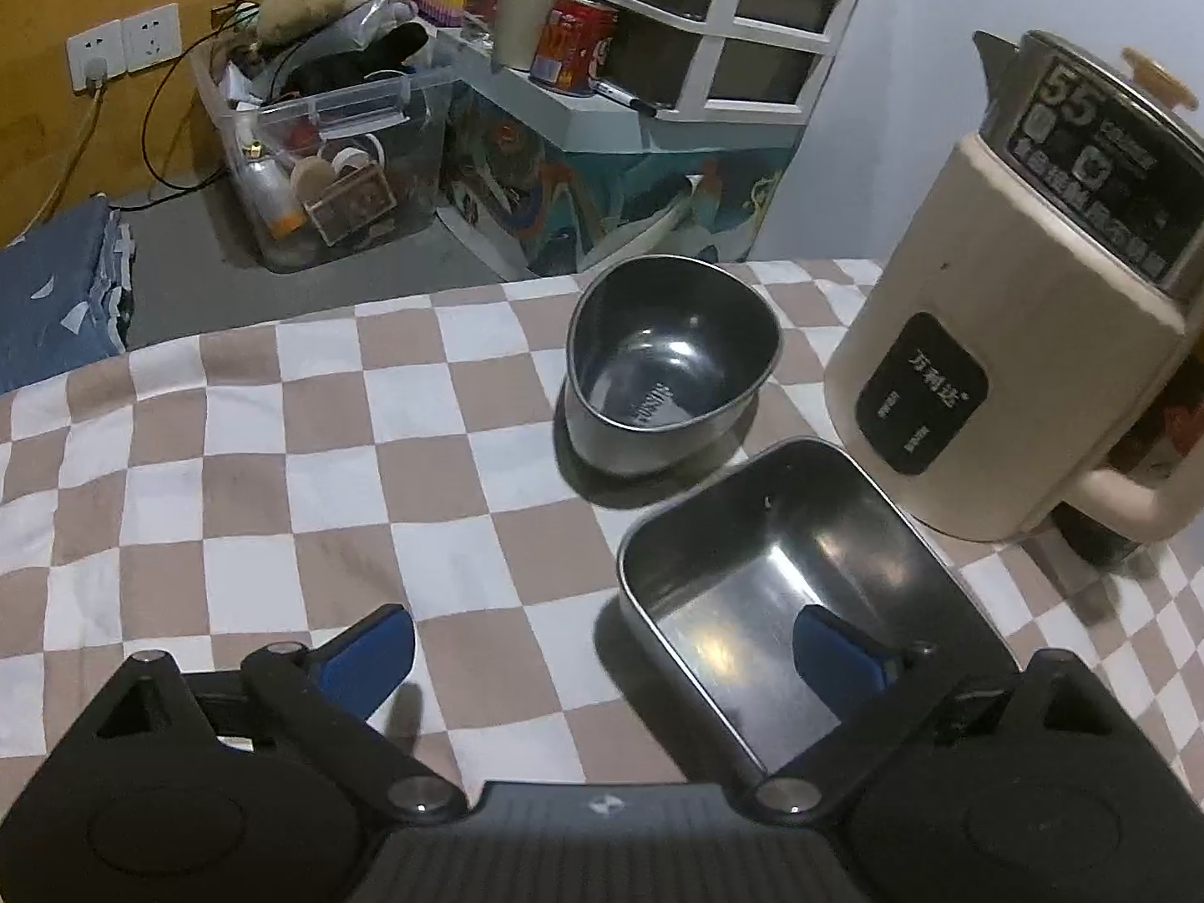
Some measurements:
1. If the camera's view of one object were obstructed by the other after lining them up, which would be doing the obstructing, the cream kettle at (1063, 330) or the wall socket at (154, 40)?
Options: the wall socket | the cream kettle
the cream kettle
2. If someone wrongly assumed the wall socket at (154, 40) and the cream kettle at (1063, 330) were equally far from the camera, would they overestimate or underestimate how big the cream kettle at (1063, 330) is compared with the wall socket at (154, 40)?
Options: overestimate | underestimate
overestimate
3. If a banner gradually covered the image from the bottom up, which of the wall socket at (154, 40) or the cream kettle at (1063, 330) would be hidden first?
Options: the wall socket | the cream kettle
the cream kettle
4. After turning the picture upside down, would the wall socket at (154, 40) end up nearer the bottom edge than the cream kettle at (1063, 330)?
Options: yes | no
yes
5. Which half of the picture would contain the cream kettle at (1063, 330), left or right, after a flip that keeps the left and right edges where they are?
Options: right | left
right
6. Consider two statements: the wall socket at (154, 40) is to the right of the cream kettle at (1063, 330), and the wall socket at (154, 40) is to the left of the cream kettle at (1063, 330). Which statement fails, the first claim or the second claim?
Options: the first claim | the second claim
the first claim
